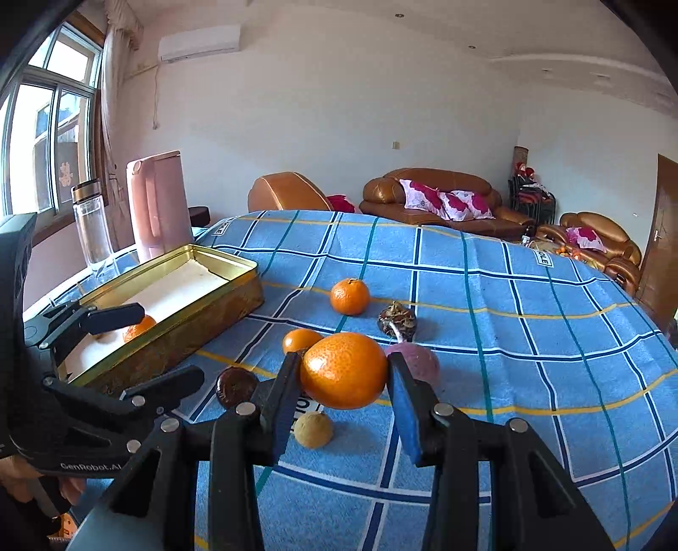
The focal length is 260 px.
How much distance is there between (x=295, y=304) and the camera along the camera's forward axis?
0.322 m

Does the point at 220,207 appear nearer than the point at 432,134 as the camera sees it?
Yes

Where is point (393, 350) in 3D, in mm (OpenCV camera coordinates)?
(39, 45, 193)

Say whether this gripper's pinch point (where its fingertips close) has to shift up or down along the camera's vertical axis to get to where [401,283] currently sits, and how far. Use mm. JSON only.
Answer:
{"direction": "up", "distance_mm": 48}

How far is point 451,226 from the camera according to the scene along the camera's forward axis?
86.54 inches

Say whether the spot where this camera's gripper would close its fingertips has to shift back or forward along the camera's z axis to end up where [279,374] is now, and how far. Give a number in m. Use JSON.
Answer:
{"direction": "back", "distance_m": 0.033}

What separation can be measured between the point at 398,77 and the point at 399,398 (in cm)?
327.2

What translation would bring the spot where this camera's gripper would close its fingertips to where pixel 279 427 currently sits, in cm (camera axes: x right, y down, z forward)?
(-2.1, 0.6, -5.6)

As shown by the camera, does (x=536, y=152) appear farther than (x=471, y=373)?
Yes

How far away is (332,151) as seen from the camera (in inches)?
94.28

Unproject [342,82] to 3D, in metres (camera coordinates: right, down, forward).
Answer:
(0.004, -2.149, 2.029)

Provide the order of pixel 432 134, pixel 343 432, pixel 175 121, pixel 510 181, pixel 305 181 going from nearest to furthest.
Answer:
pixel 343 432 → pixel 305 181 → pixel 175 121 → pixel 432 134 → pixel 510 181

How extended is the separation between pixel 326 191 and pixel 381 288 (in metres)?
2.472

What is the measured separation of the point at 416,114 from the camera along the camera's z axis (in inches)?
96.51

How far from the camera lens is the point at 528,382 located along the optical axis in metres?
0.197

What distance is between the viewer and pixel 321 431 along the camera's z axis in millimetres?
155

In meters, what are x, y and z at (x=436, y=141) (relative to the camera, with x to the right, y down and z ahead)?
(1.173, -1.868, 2.692)

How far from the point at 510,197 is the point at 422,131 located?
1.775 m

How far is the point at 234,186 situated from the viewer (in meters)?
2.218

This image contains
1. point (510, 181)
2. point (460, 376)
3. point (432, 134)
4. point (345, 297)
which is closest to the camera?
point (460, 376)

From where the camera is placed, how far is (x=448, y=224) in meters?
2.167

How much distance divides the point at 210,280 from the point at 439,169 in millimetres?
3274

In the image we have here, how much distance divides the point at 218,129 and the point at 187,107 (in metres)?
0.413

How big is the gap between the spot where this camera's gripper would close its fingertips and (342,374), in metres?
0.029

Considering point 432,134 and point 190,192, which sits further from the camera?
point 432,134

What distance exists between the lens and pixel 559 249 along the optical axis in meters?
1.443

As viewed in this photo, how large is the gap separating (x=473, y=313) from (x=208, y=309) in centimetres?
31.2
